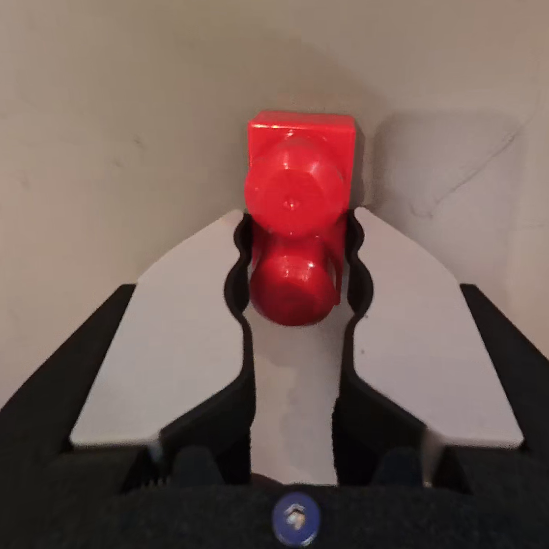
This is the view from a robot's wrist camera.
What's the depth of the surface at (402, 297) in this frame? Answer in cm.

8.8 cm

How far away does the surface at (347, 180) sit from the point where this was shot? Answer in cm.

11.5 cm

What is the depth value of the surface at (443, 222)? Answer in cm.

13.8 cm

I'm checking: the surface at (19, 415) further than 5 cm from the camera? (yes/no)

yes

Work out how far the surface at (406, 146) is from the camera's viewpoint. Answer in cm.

12.6 cm

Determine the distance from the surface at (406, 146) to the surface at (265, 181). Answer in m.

0.056 m

